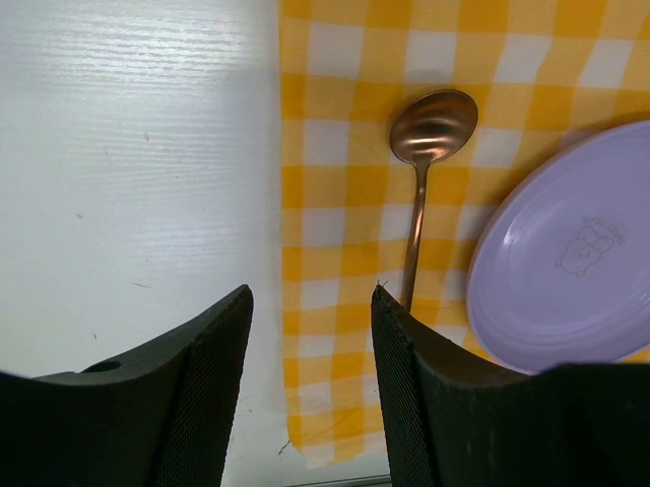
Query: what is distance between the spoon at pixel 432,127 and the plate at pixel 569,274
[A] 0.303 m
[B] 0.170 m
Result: B
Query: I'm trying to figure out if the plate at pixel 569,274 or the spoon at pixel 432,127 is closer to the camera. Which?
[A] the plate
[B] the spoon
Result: B
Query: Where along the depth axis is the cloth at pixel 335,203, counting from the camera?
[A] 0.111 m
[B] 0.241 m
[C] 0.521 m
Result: B
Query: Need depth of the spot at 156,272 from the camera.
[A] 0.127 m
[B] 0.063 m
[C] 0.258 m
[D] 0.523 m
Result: C
